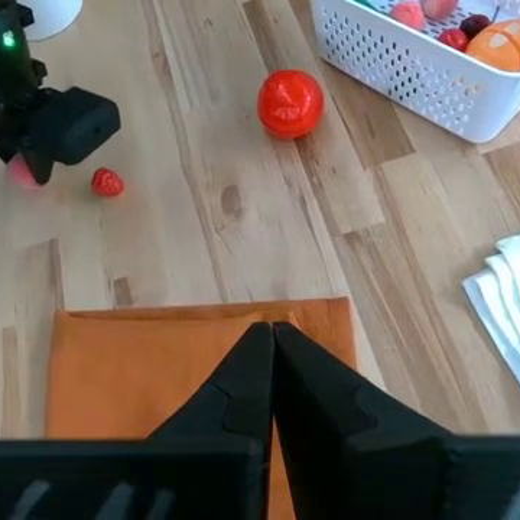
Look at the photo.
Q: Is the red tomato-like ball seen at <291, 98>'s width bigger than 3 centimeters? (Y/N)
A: Y.
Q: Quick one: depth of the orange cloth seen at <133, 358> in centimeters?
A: 34.2
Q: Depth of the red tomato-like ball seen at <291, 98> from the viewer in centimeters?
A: 37.1
